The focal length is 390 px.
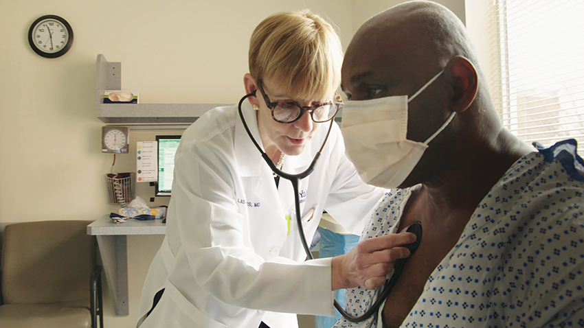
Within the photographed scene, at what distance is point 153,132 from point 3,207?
1.18 meters

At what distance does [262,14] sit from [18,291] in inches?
102

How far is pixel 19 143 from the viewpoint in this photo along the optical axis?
2805 mm

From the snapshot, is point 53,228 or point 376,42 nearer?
point 376,42

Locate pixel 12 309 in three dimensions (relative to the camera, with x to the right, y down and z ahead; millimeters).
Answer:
(-1725, 898, 2402)

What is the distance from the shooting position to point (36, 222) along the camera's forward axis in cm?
270

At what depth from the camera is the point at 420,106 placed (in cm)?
60

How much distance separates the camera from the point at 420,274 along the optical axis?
0.70 m

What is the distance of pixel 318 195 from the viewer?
1.32 m

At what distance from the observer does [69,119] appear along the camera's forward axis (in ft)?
9.32

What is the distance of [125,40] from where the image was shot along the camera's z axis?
2.88m

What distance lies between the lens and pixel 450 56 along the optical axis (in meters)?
0.60

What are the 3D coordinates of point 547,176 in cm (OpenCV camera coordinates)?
(34, 2, 51)

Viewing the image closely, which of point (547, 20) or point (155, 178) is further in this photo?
point (155, 178)

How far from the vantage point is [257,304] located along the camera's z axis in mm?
888

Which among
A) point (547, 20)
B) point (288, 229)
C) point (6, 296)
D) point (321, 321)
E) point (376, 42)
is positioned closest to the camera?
point (376, 42)

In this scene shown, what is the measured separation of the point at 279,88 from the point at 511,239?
0.65 m

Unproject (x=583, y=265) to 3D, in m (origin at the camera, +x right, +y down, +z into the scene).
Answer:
(0.32, 0.11, 0.43)

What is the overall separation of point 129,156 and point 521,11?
8.47 ft

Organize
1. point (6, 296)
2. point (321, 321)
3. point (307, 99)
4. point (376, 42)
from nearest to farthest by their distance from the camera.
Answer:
point (376, 42) < point (307, 99) < point (321, 321) < point (6, 296)

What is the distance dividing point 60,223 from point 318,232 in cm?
183

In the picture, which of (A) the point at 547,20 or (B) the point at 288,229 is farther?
(A) the point at 547,20

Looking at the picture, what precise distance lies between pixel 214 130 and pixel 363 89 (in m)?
0.57
